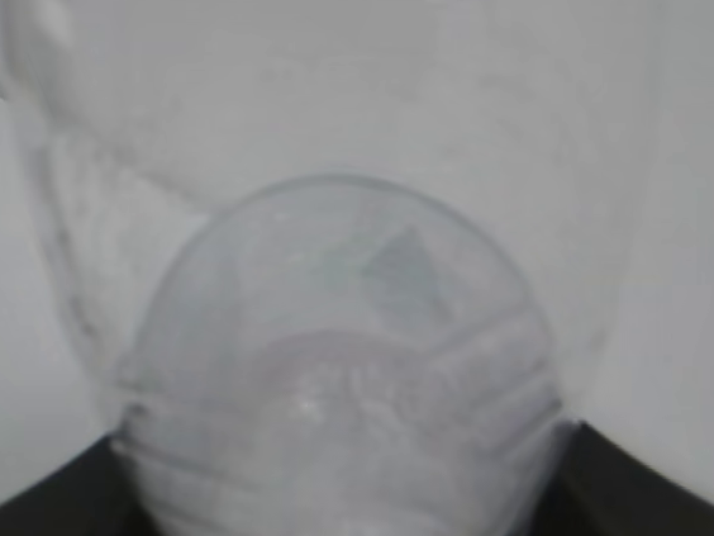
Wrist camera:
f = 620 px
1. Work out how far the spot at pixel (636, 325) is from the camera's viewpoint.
From the lens, the spot at pixel (636, 325) is about 0.39 m away.
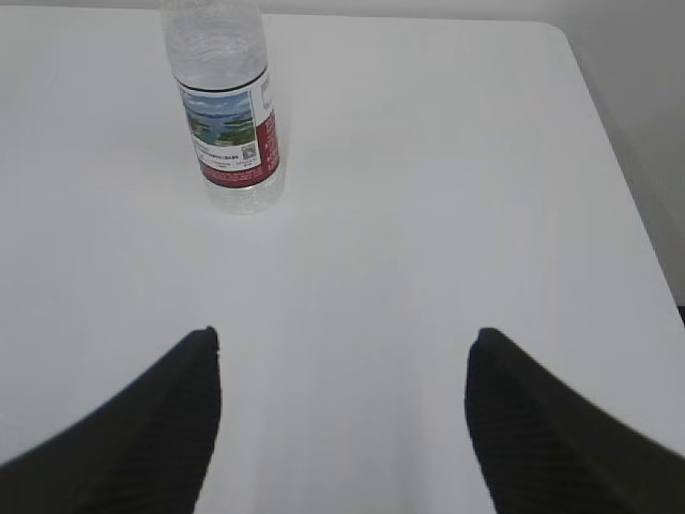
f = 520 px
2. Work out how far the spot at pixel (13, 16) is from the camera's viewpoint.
From the lens, the spot at pixel (13, 16) is about 0.59 m away.
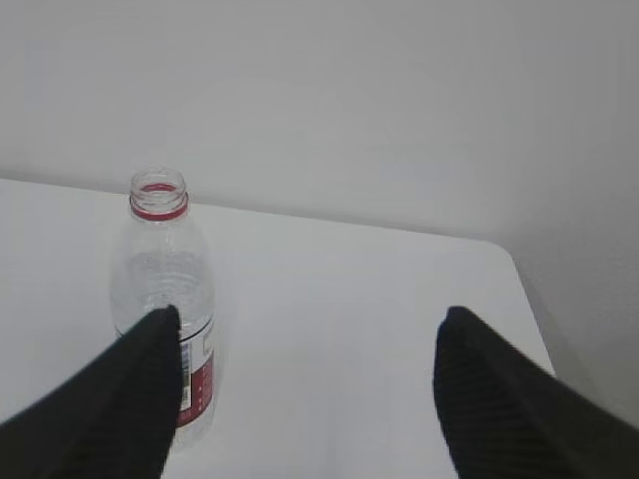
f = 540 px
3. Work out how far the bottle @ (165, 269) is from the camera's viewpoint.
From the lens, the bottle @ (165, 269) is about 0.31 m away.
